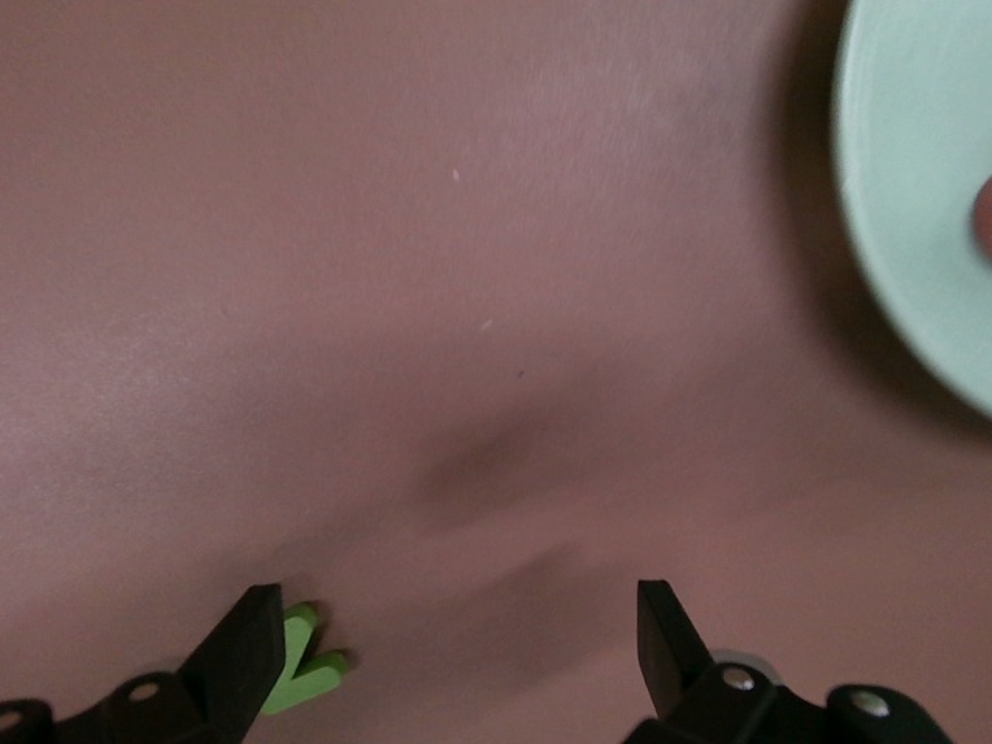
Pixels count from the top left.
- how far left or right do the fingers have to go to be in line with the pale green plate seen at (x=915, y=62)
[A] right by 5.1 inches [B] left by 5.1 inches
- A
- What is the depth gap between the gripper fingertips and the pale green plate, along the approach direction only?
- 0.8 inches.
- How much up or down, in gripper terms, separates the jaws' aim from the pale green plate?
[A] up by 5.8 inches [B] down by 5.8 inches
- A
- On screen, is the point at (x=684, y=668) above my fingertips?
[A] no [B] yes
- A
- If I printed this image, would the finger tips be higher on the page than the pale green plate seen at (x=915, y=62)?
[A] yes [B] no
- B
